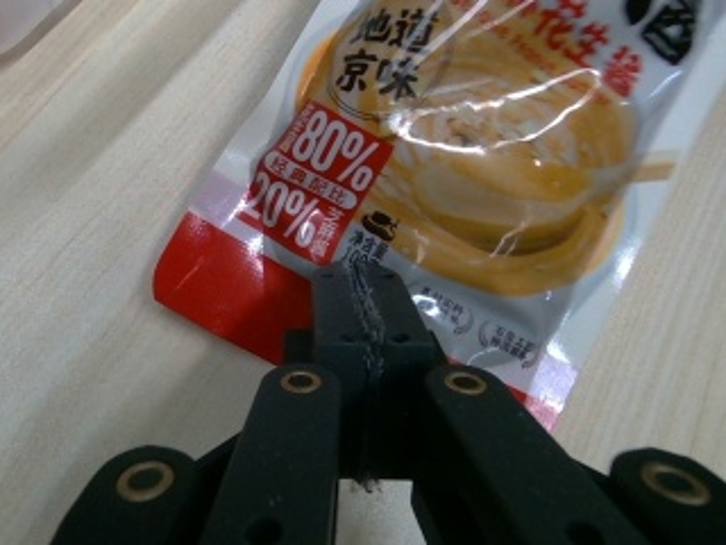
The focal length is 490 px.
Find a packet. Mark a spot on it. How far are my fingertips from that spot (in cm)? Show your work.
Where the fingertips would meet: pixel (350, 305), depth: about 11.4 cm
Packet: pixel (436, 151), depth: about 11.1 cm
Ahead = object depth - fingertip depth = 11.1 - 11.4 = -0.3 cm
Right of the fingertips: about 1.9 cm
Down from the fingertips: about -3.5 cm
Distance = sqrt(ahead^2 + right^2 + down^2) = sqrt((-0.3)^2 + 1.9^2 + (-3.5)^2) = 4.0 cm
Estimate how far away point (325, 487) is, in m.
0.048
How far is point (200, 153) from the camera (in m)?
0.119
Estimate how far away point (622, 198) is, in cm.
11.6
